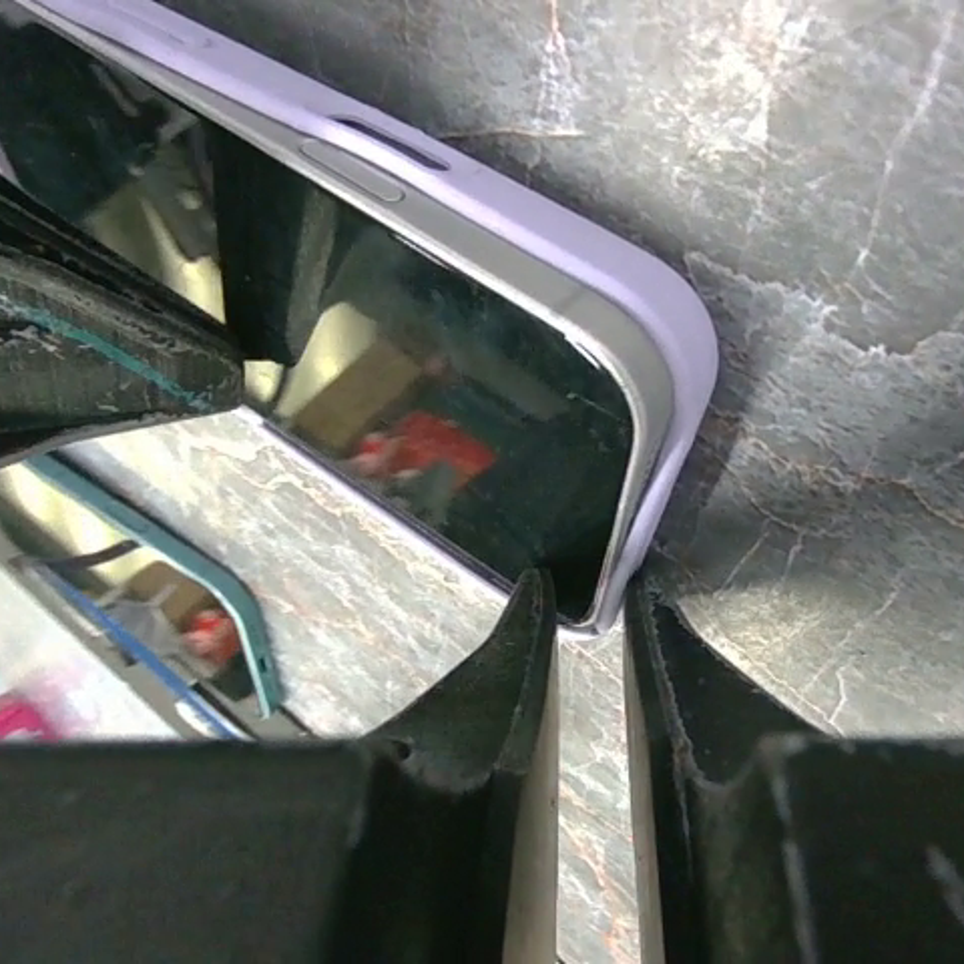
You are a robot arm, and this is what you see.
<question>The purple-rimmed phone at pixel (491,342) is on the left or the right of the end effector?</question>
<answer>Left</answer>
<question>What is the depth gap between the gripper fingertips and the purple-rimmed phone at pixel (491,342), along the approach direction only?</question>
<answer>0.012 metres</answer>
